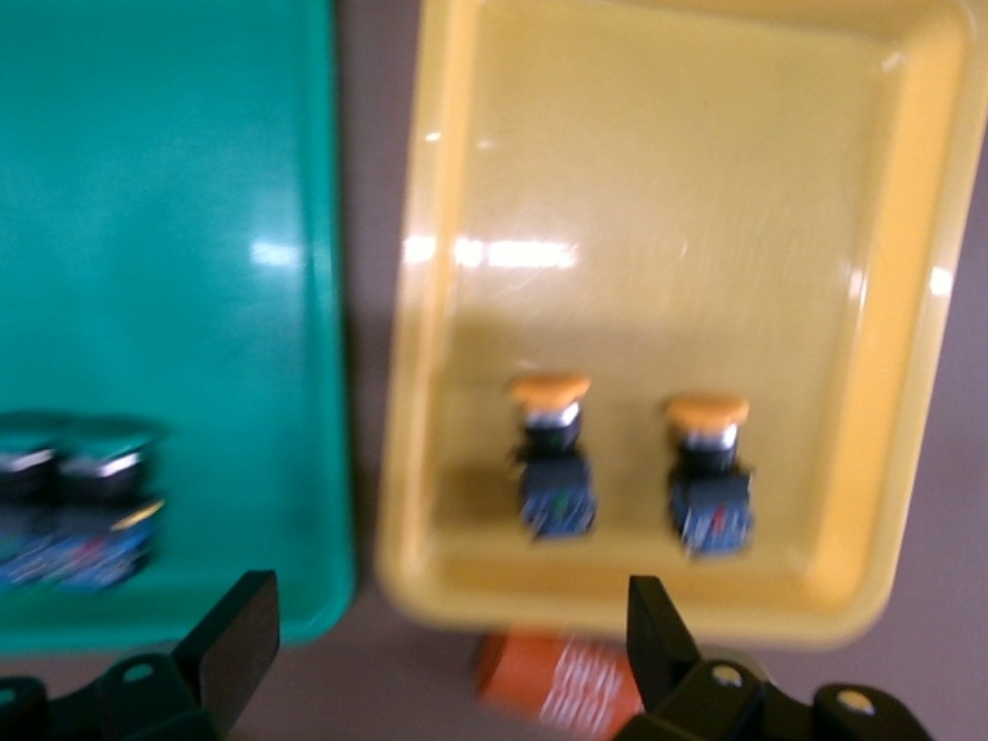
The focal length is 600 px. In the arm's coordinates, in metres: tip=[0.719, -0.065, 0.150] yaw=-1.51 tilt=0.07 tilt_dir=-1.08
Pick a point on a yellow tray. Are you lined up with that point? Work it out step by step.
Yellow tray: pixel (911, 307)
Where the gripper would land: (456, 462)
Gap right in the picture ≈ 0.231 m
Gap up in the picture ≈ 0.078 m
Picture right, in the arm's axes = (cos(yaw), sin(yaw)) = (cos(-1.51), sin(-1.51)) = (0.061, -0.998)
Picture up, in the arm's axes = (-sin(yaw), cos(yaw)) = (0.998, 0.061)
Move = gap right · picture right + gap up · picture up = 0.231 · (0.061, -0.998) + 0.078 · (0.998, 0.061) = (0.092, -0.226) m
Goal = tip + move = (0.719, -0.065) + (0.092, -0.226) = (0.811, -0.291) m
Distance to move = √(0.092² + (-0.226)²) = 0.244 m
Lined up (within 0.02 m)? 0.244 ≥ 0.02, so no
